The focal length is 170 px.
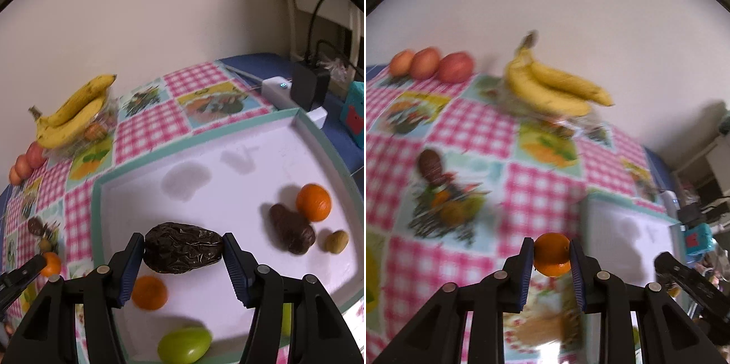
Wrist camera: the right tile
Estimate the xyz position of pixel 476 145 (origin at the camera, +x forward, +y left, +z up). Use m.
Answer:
(0.215, 0.095, 0.050)

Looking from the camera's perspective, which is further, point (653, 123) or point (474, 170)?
point (653, 123)

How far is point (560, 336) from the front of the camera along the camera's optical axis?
0.14 meters

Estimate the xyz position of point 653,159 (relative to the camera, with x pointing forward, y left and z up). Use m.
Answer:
(0.500, -0.358, 0.083)

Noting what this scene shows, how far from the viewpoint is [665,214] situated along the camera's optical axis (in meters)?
0.34

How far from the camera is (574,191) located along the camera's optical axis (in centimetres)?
24.8

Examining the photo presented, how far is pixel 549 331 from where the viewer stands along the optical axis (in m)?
0.14

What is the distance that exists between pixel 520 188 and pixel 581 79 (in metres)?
0.22

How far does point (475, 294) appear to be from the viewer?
61 millimetres

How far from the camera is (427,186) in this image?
0.16m

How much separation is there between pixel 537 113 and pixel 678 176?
622 millimetres

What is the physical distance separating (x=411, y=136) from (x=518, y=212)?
0.615ft

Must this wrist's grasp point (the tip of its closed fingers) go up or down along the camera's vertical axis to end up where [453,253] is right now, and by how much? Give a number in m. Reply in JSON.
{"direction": "down", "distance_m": 0.024}

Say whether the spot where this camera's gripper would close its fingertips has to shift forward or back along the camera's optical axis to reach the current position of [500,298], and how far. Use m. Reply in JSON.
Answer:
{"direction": "back", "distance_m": 0.067}

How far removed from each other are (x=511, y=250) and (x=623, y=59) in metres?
0.44

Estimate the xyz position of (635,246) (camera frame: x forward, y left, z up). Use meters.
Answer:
(0.247, -0.146, -0.106)

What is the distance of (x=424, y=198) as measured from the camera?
0.514ft

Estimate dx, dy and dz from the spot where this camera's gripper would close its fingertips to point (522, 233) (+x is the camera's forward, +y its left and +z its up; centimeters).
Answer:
(6.2, 3.0, -1.3)

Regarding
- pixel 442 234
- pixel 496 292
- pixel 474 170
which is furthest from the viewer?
pixel 474 170

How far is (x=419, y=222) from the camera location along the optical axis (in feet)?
0.47

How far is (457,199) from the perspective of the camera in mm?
175

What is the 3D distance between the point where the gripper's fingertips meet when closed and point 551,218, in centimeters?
8.7

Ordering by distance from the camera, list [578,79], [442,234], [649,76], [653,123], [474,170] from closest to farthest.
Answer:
1. [442,234]
2. [474,170]
3. [578,79]
4. [649,76]
5. [653,123]

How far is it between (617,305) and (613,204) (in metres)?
0.21

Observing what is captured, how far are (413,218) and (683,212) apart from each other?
513 millimetres

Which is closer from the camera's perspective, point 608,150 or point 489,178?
point 489,178

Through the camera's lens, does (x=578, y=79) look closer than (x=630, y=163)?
Yes
